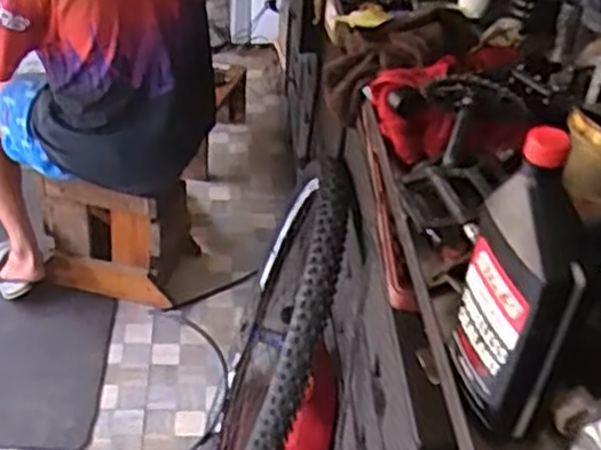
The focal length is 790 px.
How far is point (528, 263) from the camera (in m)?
0.589
